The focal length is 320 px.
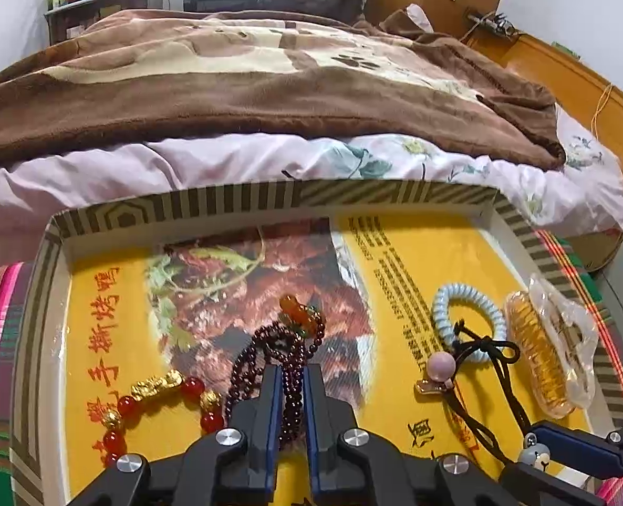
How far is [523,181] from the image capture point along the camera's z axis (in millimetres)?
511

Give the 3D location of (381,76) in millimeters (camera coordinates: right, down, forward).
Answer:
(173, -436, 698)

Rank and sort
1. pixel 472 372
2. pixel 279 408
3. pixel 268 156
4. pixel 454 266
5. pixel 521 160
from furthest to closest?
1. pixel 521 160
2. pixel 268 156
3. pixel 454 266
4. pixel 472 372
5. pixel 279 408

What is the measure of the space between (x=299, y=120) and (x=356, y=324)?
1.089ft

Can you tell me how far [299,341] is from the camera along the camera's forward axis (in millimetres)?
142

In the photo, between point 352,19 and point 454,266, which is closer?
point 454,266

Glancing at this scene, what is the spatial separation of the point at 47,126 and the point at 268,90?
345 millimetres

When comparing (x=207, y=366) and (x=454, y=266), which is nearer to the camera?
(x=207, y=366)

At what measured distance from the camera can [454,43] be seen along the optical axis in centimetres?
120.6

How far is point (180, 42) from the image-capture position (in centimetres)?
57.2

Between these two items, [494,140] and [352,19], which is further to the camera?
[352,19]

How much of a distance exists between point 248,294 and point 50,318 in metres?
0.109

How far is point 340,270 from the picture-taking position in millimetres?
187

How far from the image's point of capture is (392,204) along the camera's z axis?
0.730ft

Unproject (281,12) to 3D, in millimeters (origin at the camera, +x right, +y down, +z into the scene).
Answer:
(-127, -1222, 1288)

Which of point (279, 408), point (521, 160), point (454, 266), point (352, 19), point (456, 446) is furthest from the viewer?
point (352, 19)

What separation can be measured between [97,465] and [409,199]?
0.245 m

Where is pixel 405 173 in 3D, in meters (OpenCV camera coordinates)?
(0.121, -0.104, 0.397)

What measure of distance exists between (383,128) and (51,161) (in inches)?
17.85

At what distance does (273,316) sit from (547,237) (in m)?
0.306

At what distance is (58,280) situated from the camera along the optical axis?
0.450 ft

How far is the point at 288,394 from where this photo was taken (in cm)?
12.0

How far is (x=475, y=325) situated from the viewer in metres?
0.179
